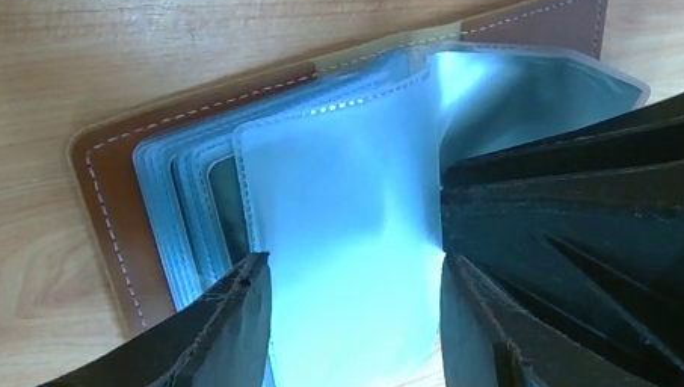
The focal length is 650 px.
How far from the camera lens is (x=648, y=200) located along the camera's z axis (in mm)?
128

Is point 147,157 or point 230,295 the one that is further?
point 147,157

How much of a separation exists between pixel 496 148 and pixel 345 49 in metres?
0.052

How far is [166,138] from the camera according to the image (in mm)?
142

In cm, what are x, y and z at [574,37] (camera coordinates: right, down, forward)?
(7.2, -4.8, 19.8)

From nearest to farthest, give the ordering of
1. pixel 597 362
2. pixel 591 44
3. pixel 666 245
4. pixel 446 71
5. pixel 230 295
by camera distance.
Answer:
pixel 597 362 → pixel 230 295 → pixel 666 245 → pixel 446 71 → pixel 591 44

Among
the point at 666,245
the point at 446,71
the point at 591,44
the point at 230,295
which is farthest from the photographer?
the point at 591,44

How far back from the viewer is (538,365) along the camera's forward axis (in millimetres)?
85

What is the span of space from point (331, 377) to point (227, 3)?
102mm

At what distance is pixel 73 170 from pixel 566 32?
144mm

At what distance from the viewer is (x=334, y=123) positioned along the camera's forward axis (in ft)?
0.508

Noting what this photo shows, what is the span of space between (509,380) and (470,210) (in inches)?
3.36

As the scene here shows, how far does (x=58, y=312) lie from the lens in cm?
14.6

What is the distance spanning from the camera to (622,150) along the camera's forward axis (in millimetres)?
155

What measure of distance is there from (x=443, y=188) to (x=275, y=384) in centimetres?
6.8

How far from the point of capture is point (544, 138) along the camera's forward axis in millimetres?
171

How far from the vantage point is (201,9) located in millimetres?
137

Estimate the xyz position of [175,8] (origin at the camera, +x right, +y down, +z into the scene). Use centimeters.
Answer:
(-3.4, -3.8, 13.4)

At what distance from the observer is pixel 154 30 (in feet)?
0.438

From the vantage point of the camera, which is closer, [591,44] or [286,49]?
[286,49]

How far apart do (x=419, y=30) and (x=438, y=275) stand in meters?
0.068

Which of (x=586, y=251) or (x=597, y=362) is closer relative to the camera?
(x=597, y=362)

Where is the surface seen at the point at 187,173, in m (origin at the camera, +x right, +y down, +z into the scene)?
(-0.034, -0.005, 0.145)
